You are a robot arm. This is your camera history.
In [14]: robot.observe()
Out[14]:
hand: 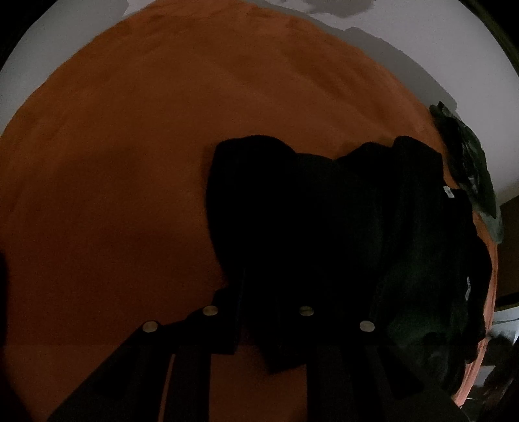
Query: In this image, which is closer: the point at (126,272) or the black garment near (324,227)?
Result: the point at (126,272)
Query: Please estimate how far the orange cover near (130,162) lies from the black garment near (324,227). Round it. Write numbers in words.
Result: fourteen centimetres
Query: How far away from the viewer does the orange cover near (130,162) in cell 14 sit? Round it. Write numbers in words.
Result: twelve centimetres
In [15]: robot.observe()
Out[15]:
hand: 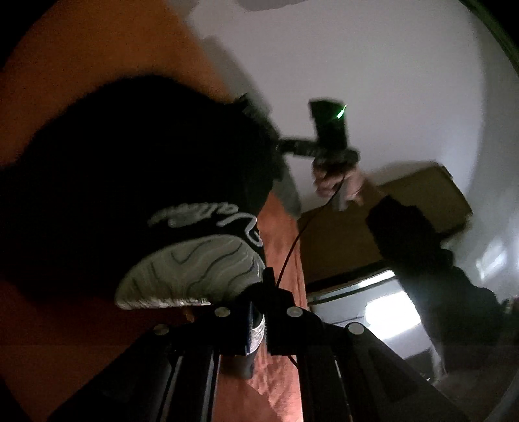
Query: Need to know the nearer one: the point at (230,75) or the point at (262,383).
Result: the point at (262,383)
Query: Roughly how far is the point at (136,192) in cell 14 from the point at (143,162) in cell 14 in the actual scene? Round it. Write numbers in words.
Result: two centimetres
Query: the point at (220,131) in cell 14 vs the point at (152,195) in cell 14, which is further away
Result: the point at (220,131) in cell 14
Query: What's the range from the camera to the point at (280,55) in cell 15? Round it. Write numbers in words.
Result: sixty-seven centimetres
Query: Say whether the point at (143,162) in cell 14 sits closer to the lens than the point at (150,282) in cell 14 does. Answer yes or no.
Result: no
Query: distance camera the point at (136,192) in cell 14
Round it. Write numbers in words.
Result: eleven centimetres
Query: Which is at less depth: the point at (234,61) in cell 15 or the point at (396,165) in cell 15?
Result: the point at (234,61) in cell 15
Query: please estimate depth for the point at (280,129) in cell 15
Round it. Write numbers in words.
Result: ninety-eight centimetres
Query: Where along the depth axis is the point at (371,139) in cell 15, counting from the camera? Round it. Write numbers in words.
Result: ninety-seven centimetres
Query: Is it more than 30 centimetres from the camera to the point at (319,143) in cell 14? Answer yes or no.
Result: no
